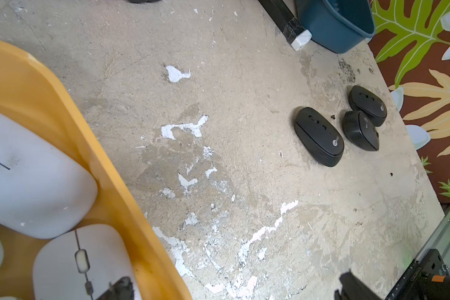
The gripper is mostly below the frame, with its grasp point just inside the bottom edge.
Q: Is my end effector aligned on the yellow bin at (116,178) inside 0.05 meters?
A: No
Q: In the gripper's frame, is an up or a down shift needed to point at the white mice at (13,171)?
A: It's up in the gripper's frame.
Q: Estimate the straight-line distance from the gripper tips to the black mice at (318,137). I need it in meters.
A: 0.268 meters away.
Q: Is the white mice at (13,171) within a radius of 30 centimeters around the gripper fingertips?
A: Yes
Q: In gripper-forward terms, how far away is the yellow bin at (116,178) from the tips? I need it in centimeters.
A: 6.0 centimeters forward.
